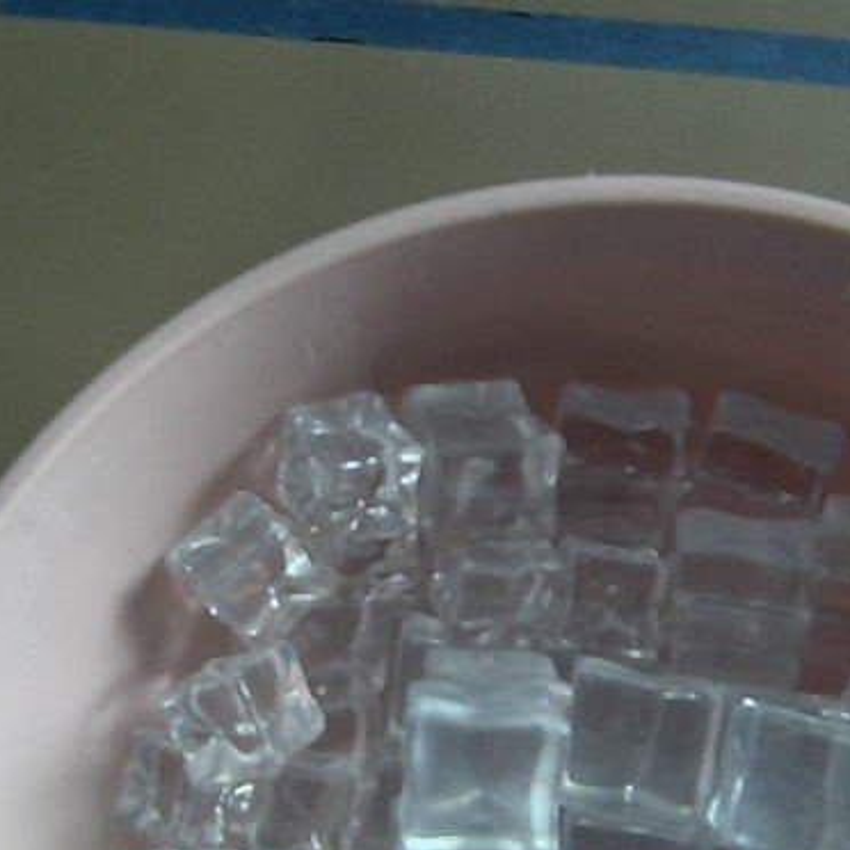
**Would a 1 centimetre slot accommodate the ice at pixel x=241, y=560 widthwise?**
no

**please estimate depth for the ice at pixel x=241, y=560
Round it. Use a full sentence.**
The ice at pixel x=241, y=560 is at a depth of 18 centimetres.

